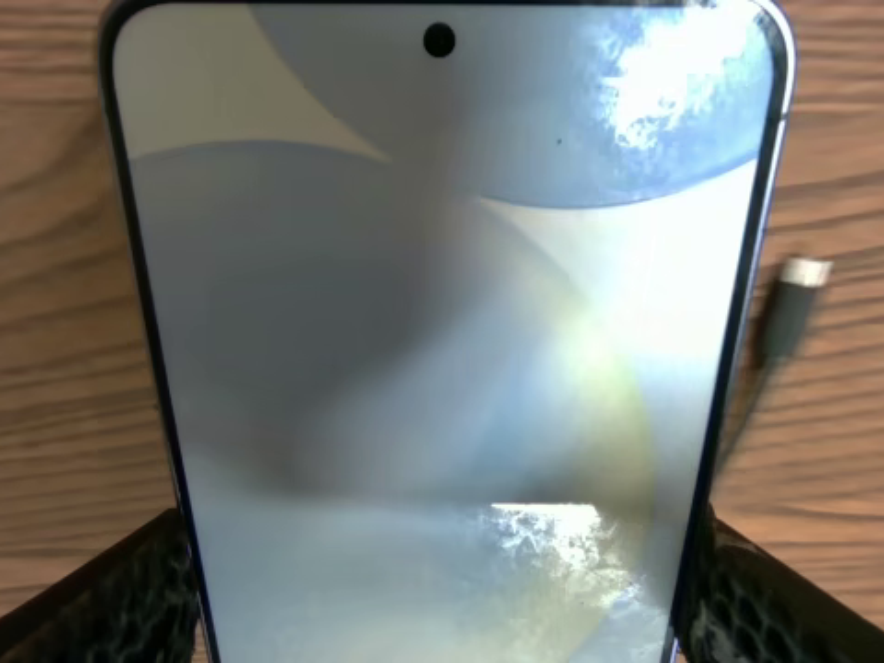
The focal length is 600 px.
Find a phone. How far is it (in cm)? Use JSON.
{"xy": [444, 185], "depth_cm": 6.7}
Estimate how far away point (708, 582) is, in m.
0.083
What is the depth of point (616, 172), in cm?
6.6
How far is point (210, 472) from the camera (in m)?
0.080
